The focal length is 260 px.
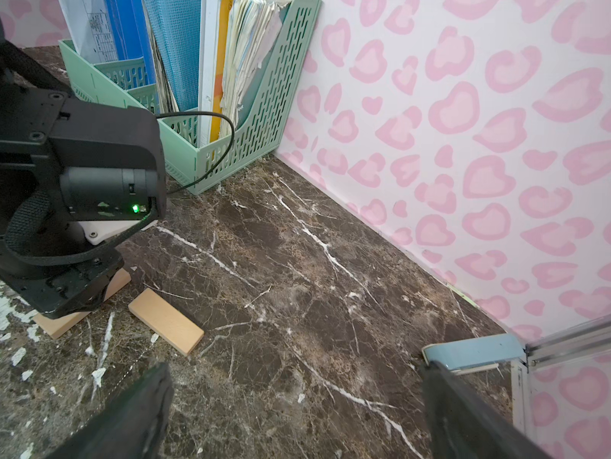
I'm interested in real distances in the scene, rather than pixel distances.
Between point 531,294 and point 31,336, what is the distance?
74.5cm

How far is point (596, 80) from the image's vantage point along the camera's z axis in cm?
33.3

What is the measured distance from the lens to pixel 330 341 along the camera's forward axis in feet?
1.22

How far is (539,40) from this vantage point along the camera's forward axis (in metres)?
0.34

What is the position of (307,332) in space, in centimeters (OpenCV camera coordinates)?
(0.2, 13.8, 36.7)

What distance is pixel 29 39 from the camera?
1.736ft

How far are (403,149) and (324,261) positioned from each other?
24.3 cm

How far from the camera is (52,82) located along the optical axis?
15.7 cm

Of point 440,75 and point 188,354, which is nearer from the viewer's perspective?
point 188,354

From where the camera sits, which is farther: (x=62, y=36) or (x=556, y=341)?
(x=62, y=36)

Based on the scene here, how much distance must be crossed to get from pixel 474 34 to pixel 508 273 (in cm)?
38.2

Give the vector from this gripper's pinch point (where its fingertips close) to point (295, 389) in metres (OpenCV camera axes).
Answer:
(-0.010, 0.136, 0.224)

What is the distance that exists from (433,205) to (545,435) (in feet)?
1.33

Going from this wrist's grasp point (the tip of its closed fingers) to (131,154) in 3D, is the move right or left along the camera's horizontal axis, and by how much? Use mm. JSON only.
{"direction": "left", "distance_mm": 105}

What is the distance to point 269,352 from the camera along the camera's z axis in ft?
1.09

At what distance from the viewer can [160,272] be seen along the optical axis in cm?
34.5

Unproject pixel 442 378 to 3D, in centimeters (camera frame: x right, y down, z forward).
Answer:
(4.5, 4.6, 8.6)

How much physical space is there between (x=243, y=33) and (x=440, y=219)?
44.5 centimetres

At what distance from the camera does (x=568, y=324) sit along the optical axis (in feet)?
1.59

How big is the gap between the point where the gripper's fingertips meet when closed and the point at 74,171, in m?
0.17

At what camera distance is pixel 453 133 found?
1.425 ft

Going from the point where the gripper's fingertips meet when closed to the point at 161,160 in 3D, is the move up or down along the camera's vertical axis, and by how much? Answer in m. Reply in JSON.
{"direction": "up", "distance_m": 0.095}

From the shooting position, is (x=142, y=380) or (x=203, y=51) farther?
(x=203, y=51)

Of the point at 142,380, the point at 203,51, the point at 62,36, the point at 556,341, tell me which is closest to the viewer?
the point at 142,380

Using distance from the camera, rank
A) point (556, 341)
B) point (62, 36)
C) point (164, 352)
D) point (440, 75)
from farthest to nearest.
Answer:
1. point (62, 36)
2. point (556, 341)
3. point (440, 75)
4. point (164, 352)

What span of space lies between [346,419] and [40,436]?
309mm

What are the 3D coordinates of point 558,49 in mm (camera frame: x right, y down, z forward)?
(319, -211, 337)
